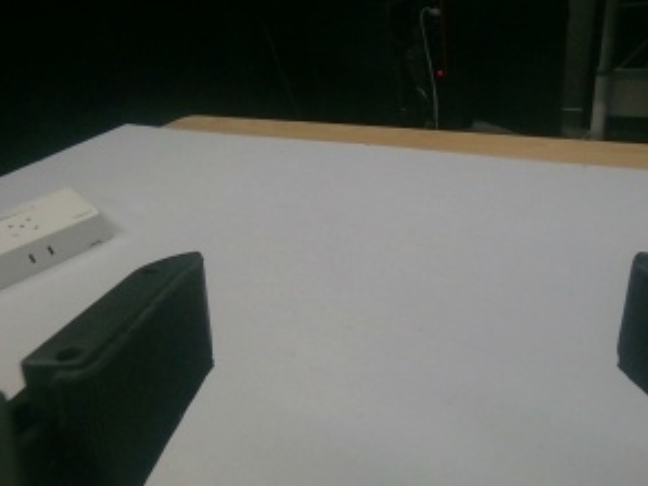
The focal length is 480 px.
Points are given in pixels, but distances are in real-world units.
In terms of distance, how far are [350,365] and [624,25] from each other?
1889 mm

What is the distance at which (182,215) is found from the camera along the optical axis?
41.6cm

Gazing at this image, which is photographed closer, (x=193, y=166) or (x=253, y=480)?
(x=253, y=480)

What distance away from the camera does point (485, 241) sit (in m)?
0.30

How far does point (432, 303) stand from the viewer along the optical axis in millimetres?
262

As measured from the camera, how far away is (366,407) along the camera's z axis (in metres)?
0.21

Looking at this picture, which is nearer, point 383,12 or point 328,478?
point 328,478

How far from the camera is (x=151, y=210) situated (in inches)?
17.02

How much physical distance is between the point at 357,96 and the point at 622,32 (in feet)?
3.10

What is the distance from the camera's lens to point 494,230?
0.31 m

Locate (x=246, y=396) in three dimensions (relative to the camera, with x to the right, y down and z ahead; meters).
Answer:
(-0.036, 0.073, 0.230)

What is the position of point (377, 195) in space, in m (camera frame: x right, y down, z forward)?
(0.043, -0.038, 0.384)

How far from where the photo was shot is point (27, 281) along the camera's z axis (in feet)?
1.19

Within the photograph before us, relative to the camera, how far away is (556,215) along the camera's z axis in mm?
317

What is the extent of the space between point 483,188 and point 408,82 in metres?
1.57

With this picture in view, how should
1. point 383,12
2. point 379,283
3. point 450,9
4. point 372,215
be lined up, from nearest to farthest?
point 379,283, point 372,215, point 383,12, point 450,9

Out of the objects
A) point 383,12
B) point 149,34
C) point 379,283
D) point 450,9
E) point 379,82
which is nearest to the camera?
point 379,283

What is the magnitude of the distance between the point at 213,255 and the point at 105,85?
0.90m

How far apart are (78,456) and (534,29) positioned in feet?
6.41

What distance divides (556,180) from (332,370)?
241mm

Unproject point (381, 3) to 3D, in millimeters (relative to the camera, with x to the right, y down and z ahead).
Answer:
(187, -772, 1531)

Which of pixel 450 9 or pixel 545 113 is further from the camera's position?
pixel 450 9

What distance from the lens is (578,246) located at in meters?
0.28
